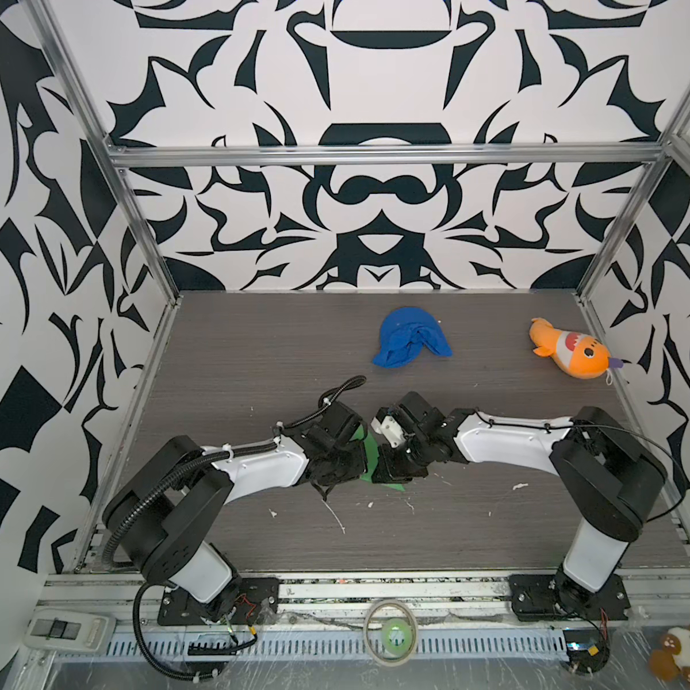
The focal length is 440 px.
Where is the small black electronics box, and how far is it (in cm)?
(582, 645), 73.4 cm
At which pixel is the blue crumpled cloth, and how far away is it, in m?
(402, 336), 1.068 m
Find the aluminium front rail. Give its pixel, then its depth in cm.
(459, 597), 76.7 cm
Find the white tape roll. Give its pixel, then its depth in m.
(367, 617), 0.718 m
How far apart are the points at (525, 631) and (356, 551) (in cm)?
31.0
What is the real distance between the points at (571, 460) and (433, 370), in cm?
60.6
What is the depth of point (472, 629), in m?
0.732
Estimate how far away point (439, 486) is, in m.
0.896
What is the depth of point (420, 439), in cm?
73.2
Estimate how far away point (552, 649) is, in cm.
71.7
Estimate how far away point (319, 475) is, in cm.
69.6
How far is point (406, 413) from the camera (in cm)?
75.2
